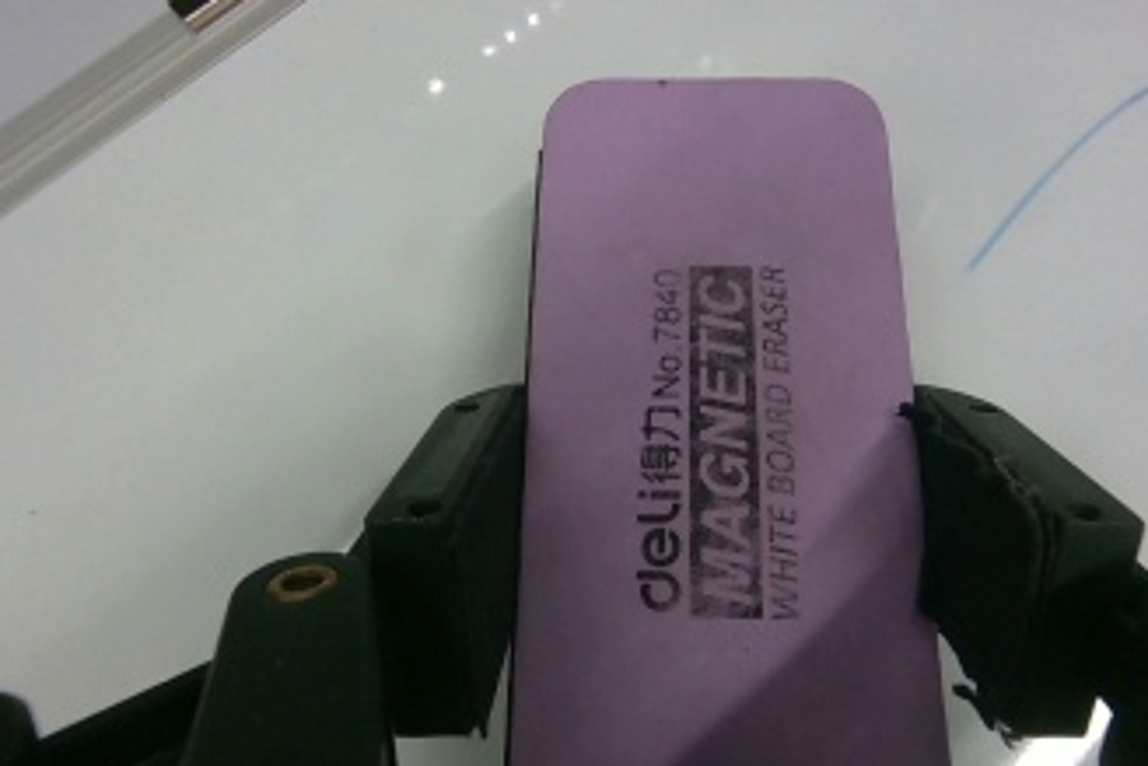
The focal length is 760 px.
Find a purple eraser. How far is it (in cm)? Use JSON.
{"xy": [729, 694], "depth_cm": 7.8}
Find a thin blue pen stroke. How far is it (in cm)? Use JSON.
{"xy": [1146, 92], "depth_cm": 14.1}
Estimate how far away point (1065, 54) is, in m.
0.14
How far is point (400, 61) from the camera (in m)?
0.15
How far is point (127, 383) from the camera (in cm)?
13.5
